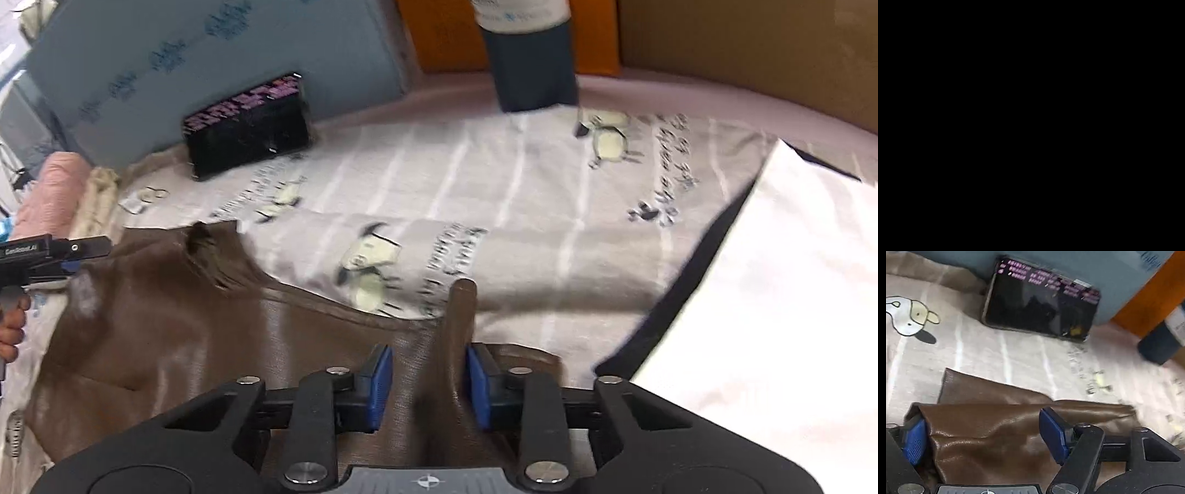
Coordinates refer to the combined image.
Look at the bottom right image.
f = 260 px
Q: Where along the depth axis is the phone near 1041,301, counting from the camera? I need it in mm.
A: Maybe 289 mm.
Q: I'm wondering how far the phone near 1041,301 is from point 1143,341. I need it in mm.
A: About 278 mm apart.
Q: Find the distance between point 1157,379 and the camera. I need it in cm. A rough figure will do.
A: The camera is 45 cm from point 1157,379.
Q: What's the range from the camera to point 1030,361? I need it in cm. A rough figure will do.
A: I'd estimate 26 cm.
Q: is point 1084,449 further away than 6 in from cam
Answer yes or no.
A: no
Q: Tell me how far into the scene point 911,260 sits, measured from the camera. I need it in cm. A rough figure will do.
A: Maybe 21 cm.
